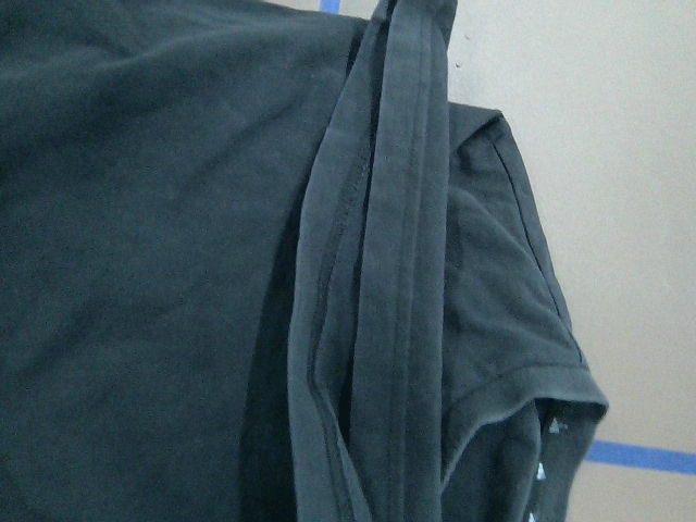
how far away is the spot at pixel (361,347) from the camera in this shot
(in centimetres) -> That's 19.9 centimetres.
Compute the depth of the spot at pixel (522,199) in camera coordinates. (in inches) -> About 9.9 inches from the camera.
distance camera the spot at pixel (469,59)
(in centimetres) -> Roughly 27.5 centimetres.
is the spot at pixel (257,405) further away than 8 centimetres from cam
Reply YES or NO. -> YES.
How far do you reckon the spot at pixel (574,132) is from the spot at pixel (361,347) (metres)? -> Around 0.182 metres, point to point.
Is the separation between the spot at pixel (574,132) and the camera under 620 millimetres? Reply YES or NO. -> YES.
